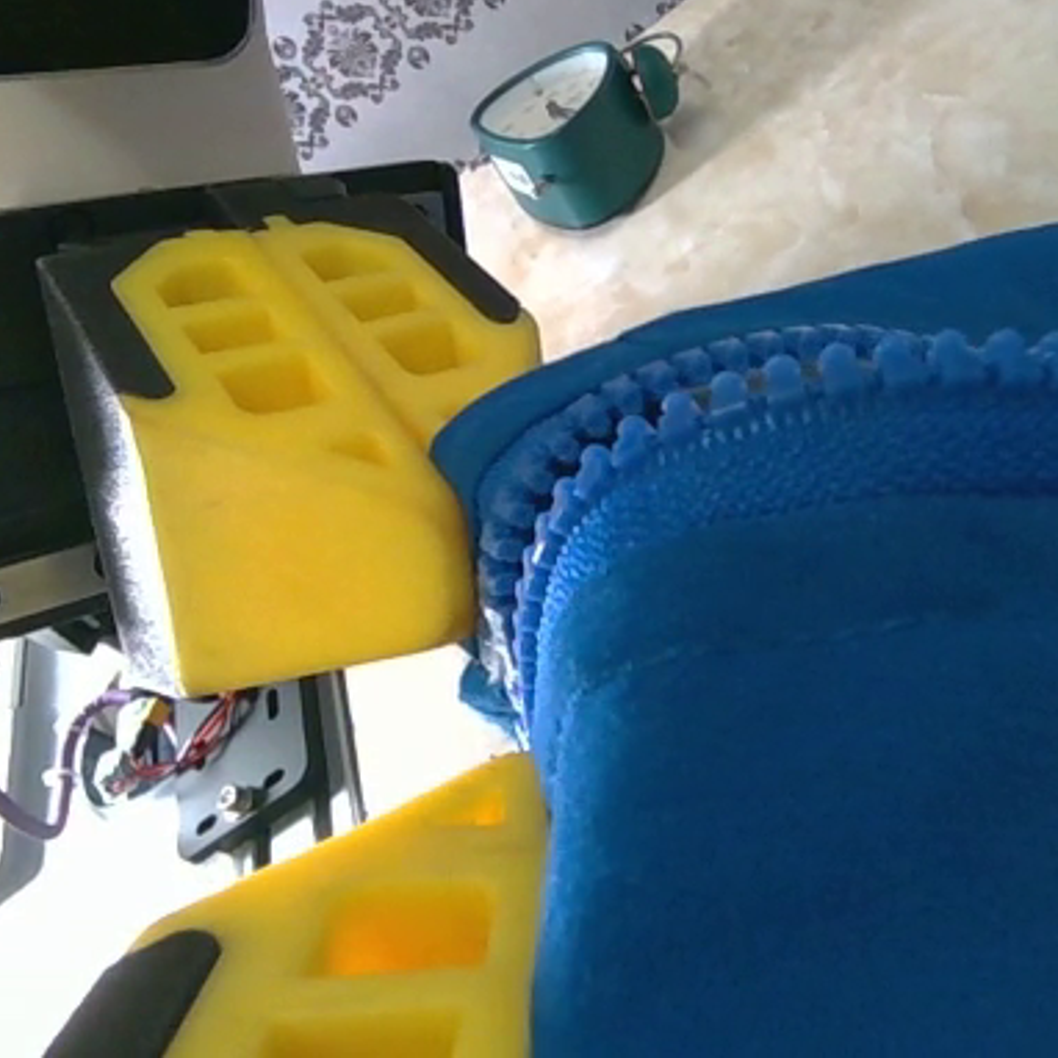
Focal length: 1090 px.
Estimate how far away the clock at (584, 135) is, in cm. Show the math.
Real size ≈ 9.5 cm
Endpoints: (501, 177), (679, 88)
Size in the image = √((679 − 501)² + (177 − 88)²) = 199 px
Distance from the camera = focal length × real size ÷ size in the image = 1090 × 9.5 ÷ 199 = 52.0 cm
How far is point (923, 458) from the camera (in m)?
0.071
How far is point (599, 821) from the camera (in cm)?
6.2
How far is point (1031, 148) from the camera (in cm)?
40.4
